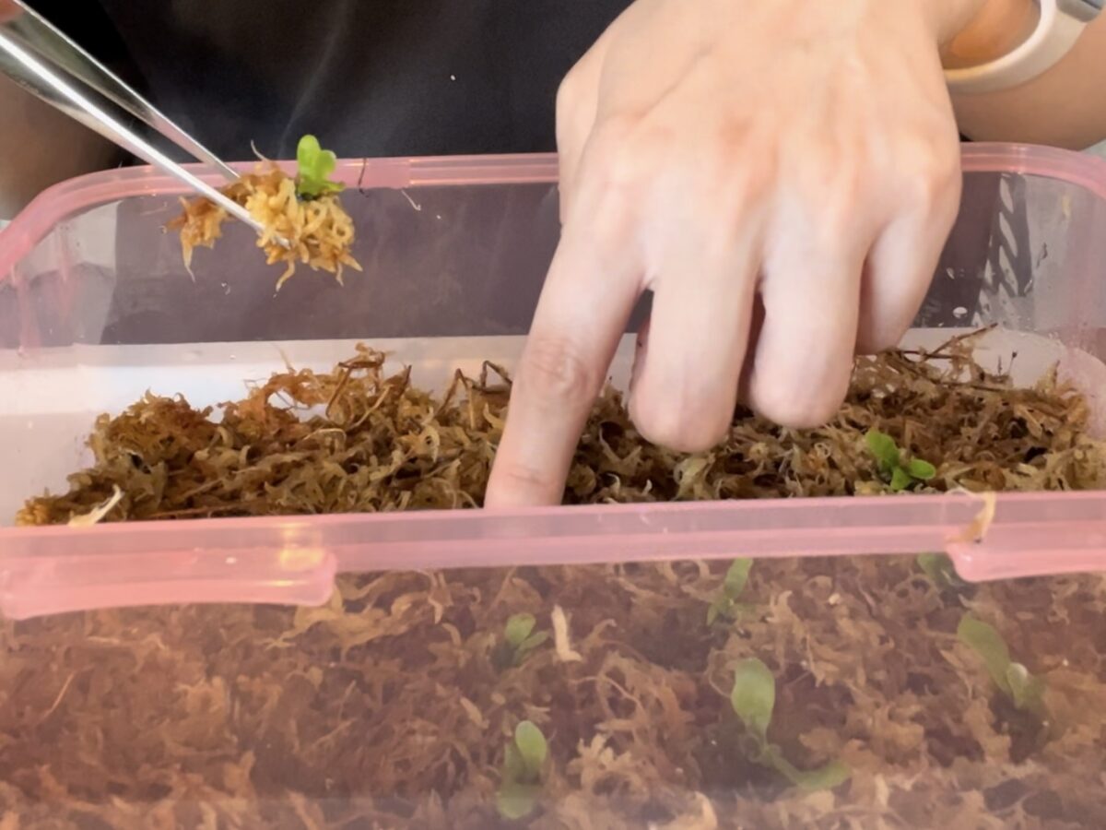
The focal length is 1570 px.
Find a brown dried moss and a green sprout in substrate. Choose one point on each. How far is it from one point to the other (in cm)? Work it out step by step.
Brown dried moss: pixel (278, 220), depth ≈ 30.6 cm
Green sprout in substrate: pixel (758, 721), depth ≈ 25.5 cm
Offset in the image plane ≈ 12.3 cm
Depth offset = 30.6 - 25.5 = 5.1 cm
Total distance = √(offset in the image plane² + depth offset²) = √(12.3² + 5.1²) = 13.3 cm
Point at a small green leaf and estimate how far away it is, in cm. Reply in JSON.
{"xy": [753, 696], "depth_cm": 25.4}
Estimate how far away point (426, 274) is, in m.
0.348
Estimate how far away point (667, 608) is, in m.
0.249
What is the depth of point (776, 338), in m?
0.244
